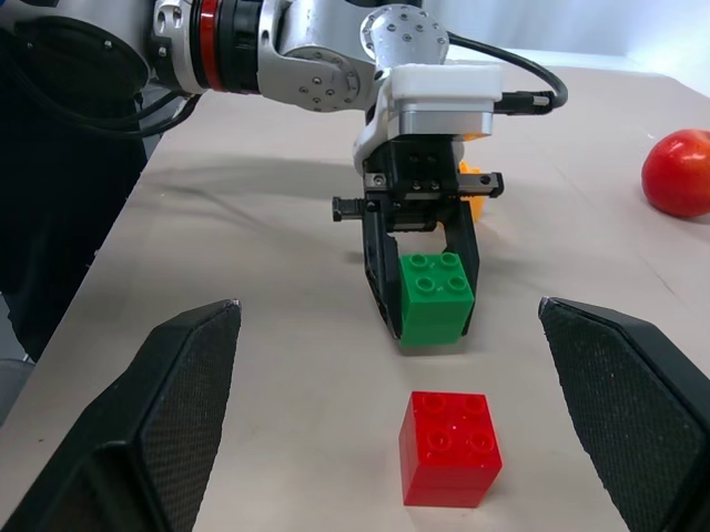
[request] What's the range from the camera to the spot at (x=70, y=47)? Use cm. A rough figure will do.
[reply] Approx. 23 cm.
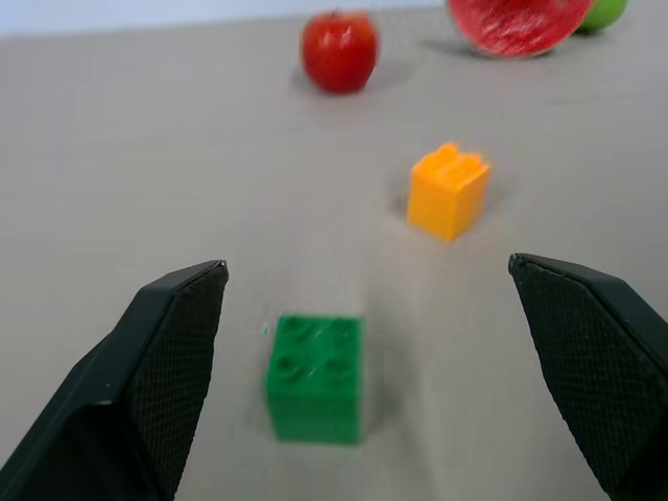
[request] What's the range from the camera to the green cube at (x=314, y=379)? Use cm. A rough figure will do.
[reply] Approx. 14 cm.
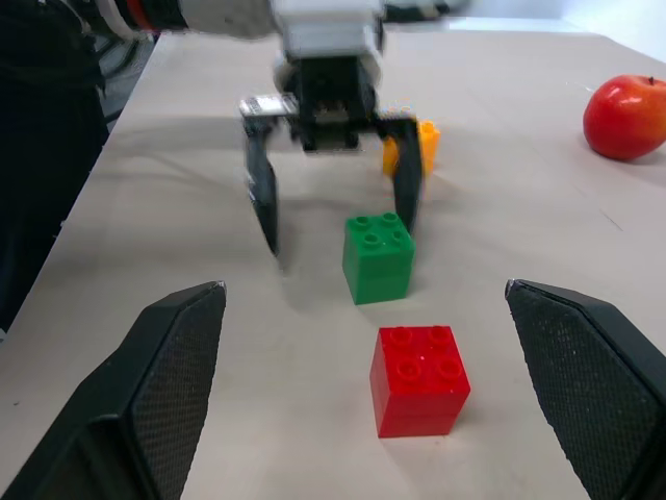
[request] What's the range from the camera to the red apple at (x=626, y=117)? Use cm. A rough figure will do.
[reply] Approx. 35 cm.
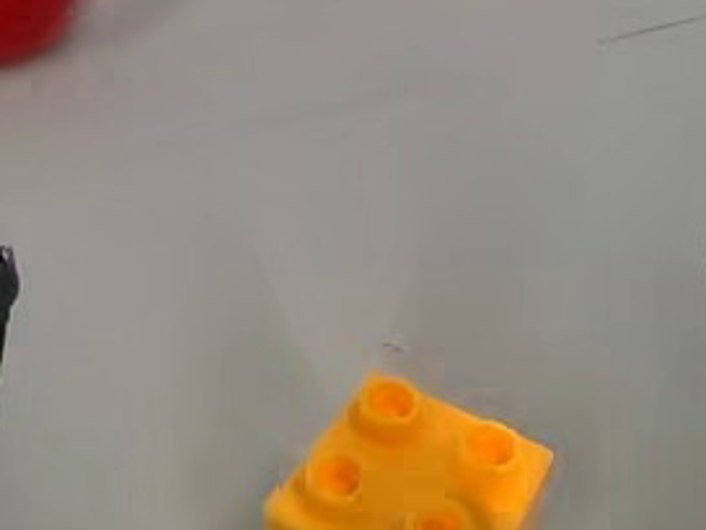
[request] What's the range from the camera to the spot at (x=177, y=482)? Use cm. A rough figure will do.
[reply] Approx. 19 cm.
